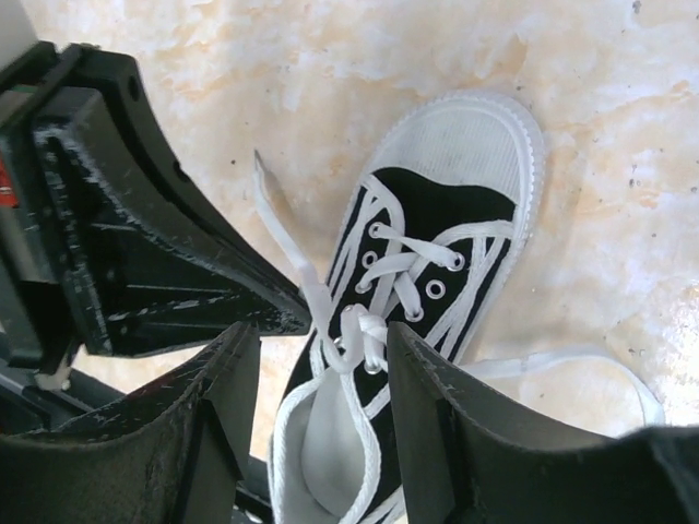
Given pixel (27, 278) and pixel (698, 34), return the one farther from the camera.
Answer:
pixel (698, 34)
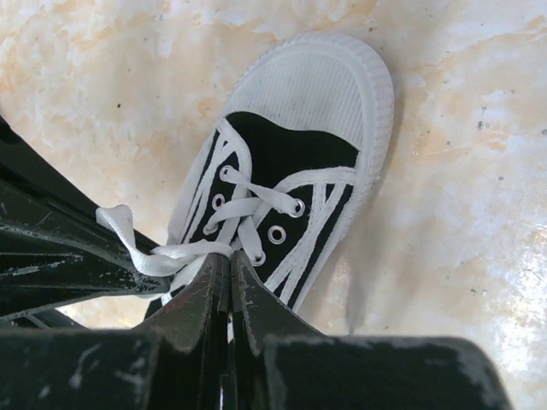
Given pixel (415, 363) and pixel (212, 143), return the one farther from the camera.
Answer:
pixel (212, 143)
